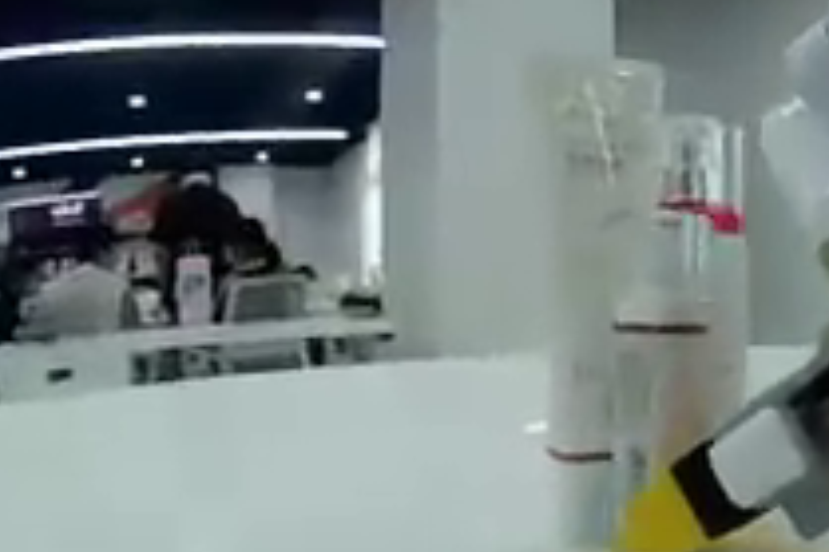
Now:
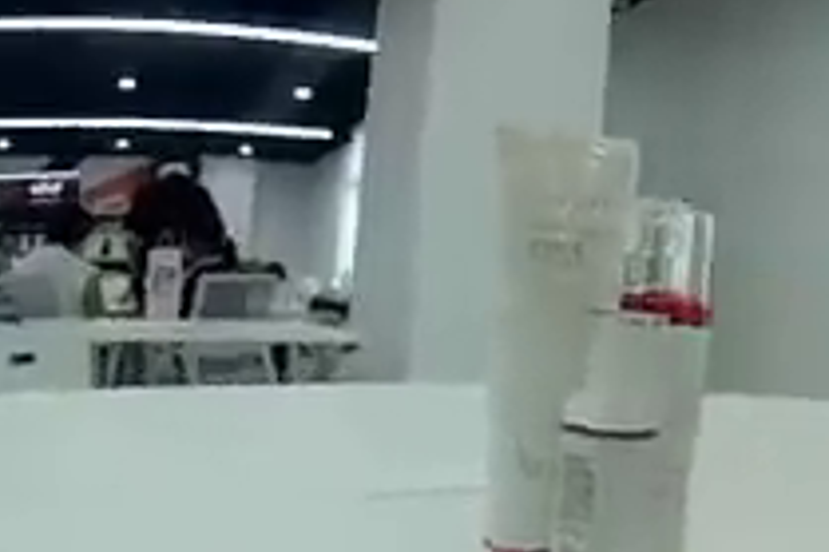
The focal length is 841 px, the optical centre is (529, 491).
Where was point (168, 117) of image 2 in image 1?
[182, 131]
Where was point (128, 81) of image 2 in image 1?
[139, 99]
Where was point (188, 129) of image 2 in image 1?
[203, 141]
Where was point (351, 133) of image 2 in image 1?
[366, 130]
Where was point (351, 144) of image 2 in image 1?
[367, 142]
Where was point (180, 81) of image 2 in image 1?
[190, 94]
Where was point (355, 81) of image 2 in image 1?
[365, 78]
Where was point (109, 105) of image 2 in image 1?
[121, 124]
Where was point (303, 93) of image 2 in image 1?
[314, 95]
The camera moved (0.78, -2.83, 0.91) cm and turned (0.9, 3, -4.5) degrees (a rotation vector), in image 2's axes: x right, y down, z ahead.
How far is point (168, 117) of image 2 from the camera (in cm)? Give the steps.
Match in image 1: (182, 131)
Lens distortion: too large to triangulate
Estimated depth: about 511.0 cm
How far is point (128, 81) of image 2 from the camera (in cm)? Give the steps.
Match in image 1: (139, 99)
Lens distortion: too large to triangulate
Estimated depth: about 485.2 cm
